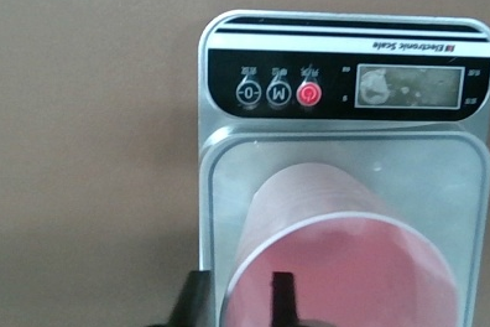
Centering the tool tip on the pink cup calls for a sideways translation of 5.6 cm right.
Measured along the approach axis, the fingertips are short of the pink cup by 5.0 cm.
